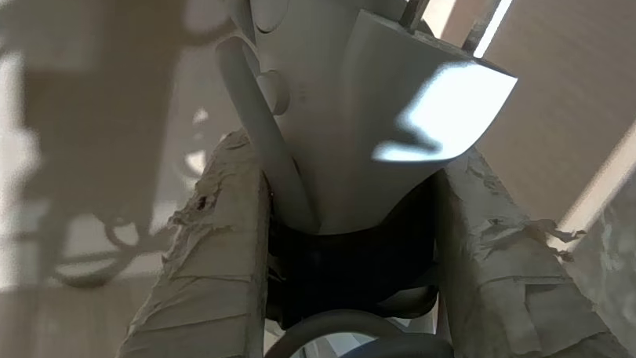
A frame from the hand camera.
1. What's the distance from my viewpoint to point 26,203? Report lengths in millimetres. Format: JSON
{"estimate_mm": 254}
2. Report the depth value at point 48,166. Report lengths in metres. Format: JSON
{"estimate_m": 0.245}
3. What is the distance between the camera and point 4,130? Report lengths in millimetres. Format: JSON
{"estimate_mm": 223}
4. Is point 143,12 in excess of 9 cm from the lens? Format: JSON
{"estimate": true}
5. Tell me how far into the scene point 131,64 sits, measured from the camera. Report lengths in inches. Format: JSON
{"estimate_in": 8.9}
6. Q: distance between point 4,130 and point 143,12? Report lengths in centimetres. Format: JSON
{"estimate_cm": 8.3}
